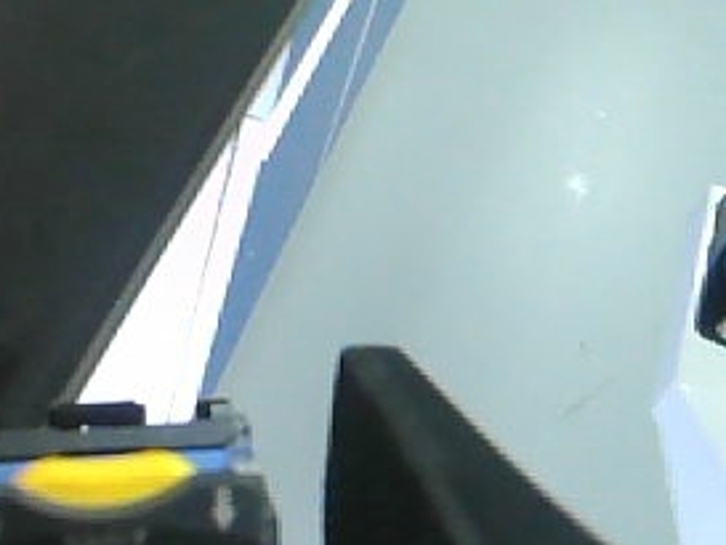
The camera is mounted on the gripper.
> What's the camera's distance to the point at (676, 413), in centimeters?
Its depth is about 48.8cm.
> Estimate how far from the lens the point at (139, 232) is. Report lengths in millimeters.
The depth is 503mm.
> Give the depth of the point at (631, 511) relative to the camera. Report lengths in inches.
I'd say 55.5in.
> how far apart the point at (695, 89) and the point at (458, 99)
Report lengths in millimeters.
Straight line: 341mm.
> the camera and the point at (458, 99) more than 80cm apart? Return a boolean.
true
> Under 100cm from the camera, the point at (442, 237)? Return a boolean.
false
